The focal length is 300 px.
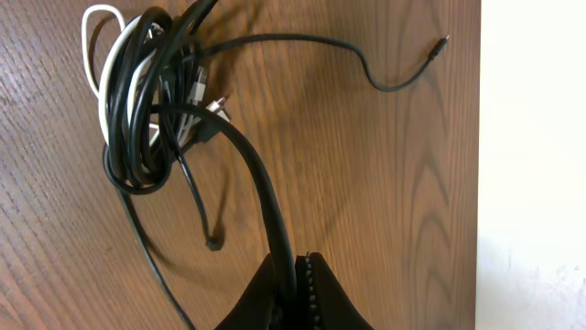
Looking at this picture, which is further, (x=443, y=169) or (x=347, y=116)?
(x=443, y=169)

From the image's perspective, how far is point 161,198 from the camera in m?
0.249

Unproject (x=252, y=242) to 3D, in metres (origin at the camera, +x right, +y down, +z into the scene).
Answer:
(-0.043, 0.078, 0.300)

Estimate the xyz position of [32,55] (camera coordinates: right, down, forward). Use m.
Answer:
(-0.169, -0.071, 0.189)

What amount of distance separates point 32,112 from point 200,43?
0.122 metres

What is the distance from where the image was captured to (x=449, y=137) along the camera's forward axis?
385 millimetres

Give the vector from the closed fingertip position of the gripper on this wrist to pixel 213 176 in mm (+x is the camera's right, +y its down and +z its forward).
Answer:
(-71, -24, 168)

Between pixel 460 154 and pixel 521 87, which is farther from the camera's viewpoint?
pixel 460 154

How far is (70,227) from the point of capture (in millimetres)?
226

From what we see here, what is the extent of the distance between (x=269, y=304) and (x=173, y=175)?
0.682 feet

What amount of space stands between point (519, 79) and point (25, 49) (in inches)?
18.14

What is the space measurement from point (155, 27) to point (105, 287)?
21.4 centimetres

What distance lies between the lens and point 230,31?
0.775 ft

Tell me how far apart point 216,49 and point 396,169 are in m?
0.241

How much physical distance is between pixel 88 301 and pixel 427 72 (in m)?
0.402

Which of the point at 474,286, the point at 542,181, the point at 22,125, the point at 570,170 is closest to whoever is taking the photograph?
the point at 22,125

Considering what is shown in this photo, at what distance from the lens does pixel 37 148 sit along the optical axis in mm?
204

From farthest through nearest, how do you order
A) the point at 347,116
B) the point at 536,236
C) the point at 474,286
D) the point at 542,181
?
the point at 474,286, the point at 536,236, the point at 542,181, the point at 347,116

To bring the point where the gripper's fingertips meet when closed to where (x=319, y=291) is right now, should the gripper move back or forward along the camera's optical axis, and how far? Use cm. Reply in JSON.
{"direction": "back", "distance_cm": 2.6}

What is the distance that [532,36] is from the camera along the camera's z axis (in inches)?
12.46

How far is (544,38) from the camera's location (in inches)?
12.09

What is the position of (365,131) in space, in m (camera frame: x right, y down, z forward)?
(0.077, -0.037, 0.323)

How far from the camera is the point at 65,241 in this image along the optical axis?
0.746ft

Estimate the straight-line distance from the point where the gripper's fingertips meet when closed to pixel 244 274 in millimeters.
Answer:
232

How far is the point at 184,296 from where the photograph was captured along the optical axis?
0.933 feet

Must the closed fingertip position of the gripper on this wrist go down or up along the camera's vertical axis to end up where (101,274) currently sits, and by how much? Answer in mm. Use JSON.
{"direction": "down", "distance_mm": 57}

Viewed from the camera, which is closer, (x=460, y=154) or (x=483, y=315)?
(x=460, y=154)
